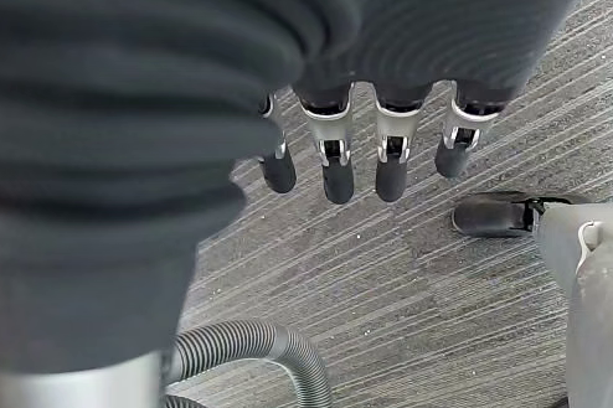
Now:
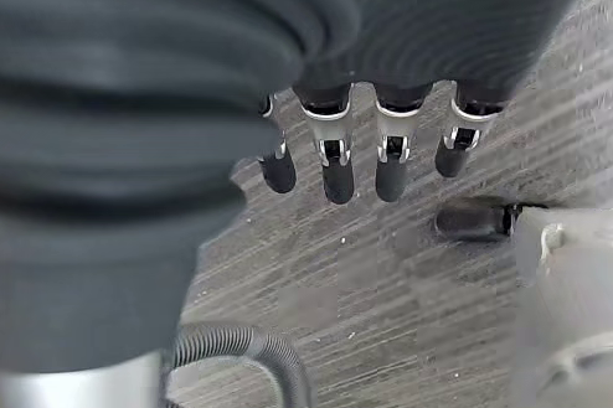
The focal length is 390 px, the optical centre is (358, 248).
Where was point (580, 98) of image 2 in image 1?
[603, 88]
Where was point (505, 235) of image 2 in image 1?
[525, 230]
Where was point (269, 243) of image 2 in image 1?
[284, 240]
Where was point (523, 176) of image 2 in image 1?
[542, 170]
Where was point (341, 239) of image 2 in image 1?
[356, 236]
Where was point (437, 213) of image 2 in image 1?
[454, 209]
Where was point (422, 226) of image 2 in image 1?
[439, 222]
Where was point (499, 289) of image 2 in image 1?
[518, 285]
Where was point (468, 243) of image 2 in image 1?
[486, 239]
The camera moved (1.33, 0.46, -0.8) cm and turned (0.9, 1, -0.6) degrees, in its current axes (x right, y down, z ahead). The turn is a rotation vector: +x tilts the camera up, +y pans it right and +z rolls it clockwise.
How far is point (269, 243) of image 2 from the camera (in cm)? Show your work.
Same point in image 1: (284, 240)
Lens distortion: small
With the camera's turn undone = (284, 240) rotated by (-0.9, -1, 0.6) degrees = (277, 245)
Disparity in x = 277 - 269 = 8 px, too small to triangulate
Estimated depth ≈ 71.2 cm
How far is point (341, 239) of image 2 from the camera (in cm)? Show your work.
Same point in image 1: (356, 236)
Lens distortion: small
With the camera's turn undone = (356, 236) rotated by (-0.9, -1, 0.6) degrees = (349, 242)
Disparity in x = 349 - 341 = 8 px, too small to triangulate
Estimated depth ≈ 67.1 cm
